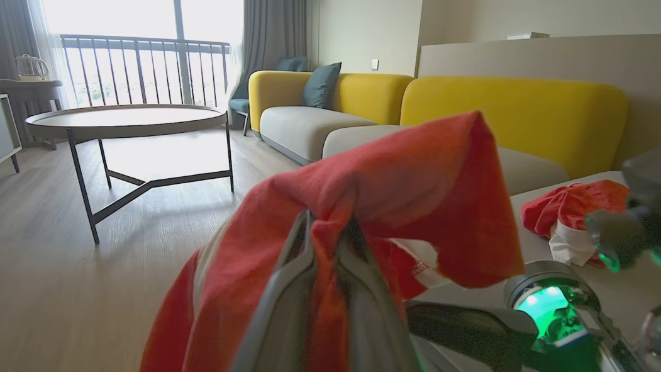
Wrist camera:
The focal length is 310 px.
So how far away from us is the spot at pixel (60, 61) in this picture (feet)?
8.4 feet
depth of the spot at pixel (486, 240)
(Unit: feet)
0.3 feet
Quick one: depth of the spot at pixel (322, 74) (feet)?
8.6 feet
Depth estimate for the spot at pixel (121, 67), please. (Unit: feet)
9.6 feet
